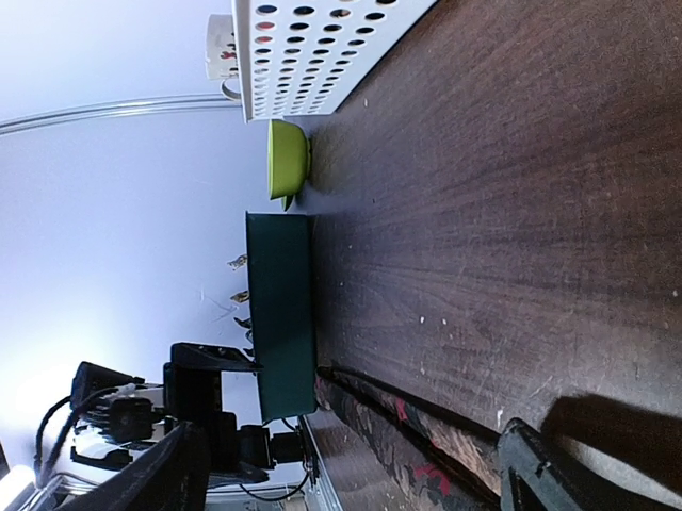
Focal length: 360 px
nearer the camera, the spot at pixel (115,274) or the spot at pixel (96,58): the spot at pixel (96,58)
nearer the camera, the spot at pixel (538,22) or the spot at pixel (166,301): the spot at pixel (538,22)
nearer the camera, the spot at pixel (424,279) or the spot at pixel (510,56): the spot at pixel (510,56)
camera range to the spot at pixel (440,484): 13 centimeters
